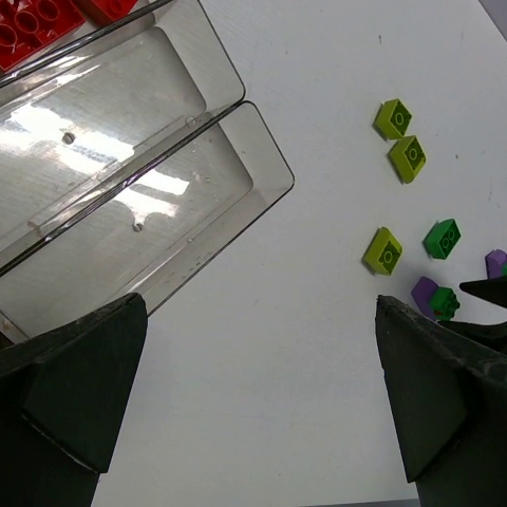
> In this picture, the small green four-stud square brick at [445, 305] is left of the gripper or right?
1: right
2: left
1
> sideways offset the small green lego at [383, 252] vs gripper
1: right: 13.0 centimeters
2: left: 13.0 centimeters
1
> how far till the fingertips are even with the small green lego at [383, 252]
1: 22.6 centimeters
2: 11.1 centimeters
1
